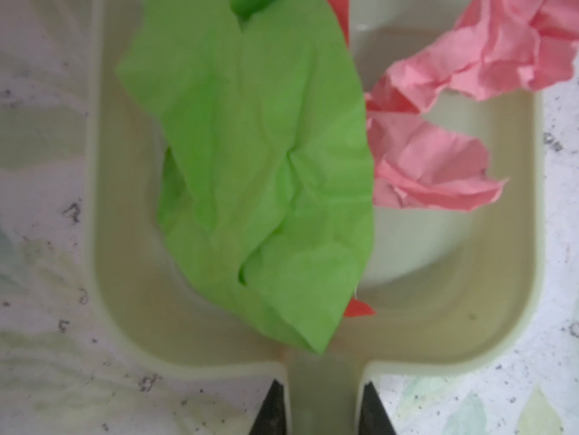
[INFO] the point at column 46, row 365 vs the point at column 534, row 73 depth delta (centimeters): 3.7
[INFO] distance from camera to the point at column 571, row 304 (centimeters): 10.6
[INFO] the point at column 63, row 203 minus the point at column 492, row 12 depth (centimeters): 3.5
